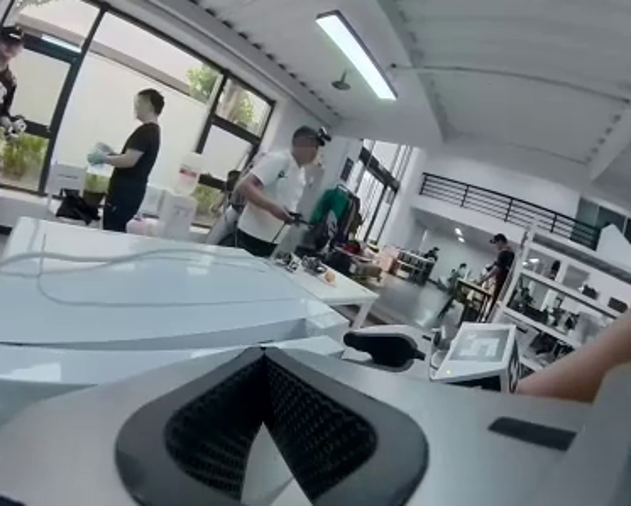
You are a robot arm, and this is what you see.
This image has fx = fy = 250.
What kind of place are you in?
A bright indoor workshop or lab
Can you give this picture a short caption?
Several people stand and work in a bright workshop with white tables and large windows.
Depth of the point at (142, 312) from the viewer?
roughly 0.22 m
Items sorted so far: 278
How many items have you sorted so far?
278 items
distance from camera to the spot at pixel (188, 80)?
roughly 2.45 m
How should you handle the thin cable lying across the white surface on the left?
Lift it gently without tugging, since it could be attached to something or snag.
